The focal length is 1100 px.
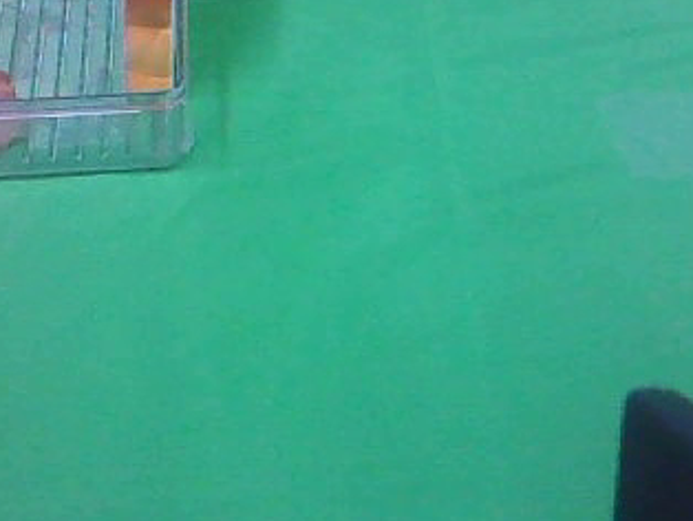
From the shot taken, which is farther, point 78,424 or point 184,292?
point 184,292

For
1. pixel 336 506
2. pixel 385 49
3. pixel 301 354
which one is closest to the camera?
pixel 336 506

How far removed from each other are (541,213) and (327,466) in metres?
0.139

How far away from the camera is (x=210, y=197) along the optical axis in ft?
1.463

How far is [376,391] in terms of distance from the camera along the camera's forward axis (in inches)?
15.59

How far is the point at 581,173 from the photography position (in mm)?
459

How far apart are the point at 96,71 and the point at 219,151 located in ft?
0.245

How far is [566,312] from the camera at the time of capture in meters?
0.419

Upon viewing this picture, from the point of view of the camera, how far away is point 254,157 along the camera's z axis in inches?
18.08

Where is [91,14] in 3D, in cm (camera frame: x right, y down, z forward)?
(-12.0, -11.6, 50.7)

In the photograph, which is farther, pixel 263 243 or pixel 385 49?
pixel 385 49

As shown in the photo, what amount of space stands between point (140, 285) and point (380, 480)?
4.65 inches

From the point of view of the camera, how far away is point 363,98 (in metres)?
0.482

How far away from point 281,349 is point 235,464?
47 millimetres

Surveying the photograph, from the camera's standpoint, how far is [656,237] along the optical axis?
1.447 feet

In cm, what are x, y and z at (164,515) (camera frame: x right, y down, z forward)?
(-6.0, 8.4, 36.6)

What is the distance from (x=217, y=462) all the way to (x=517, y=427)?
0.104 metres

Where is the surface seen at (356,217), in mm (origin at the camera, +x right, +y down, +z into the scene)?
(4, -17, 442)

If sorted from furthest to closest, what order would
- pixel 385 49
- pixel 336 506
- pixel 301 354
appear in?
pixel 385 49, pixel 301 354, pixel 336 506

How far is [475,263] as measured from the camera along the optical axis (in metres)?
0.430

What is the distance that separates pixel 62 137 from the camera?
1.461ft

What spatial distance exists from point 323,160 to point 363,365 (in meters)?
0.100
